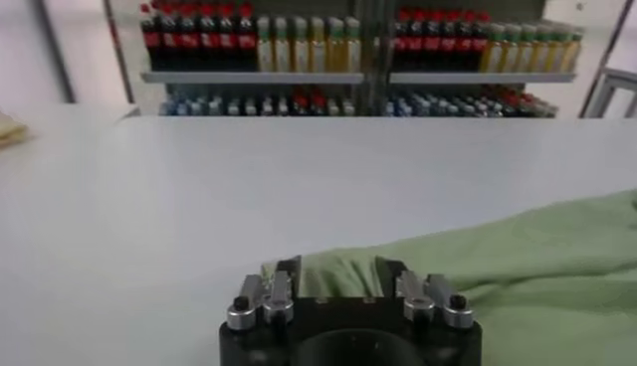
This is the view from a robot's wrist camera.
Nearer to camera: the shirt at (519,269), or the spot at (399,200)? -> the shirt at (519,269)
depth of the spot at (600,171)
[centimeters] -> around 45.5 centimeters
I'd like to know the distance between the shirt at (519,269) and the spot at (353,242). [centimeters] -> around 13.8 centimeters
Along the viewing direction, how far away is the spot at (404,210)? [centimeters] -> around 35.9 centimeters
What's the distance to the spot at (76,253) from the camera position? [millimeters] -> around 285 millimeters
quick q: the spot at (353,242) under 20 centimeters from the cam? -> no
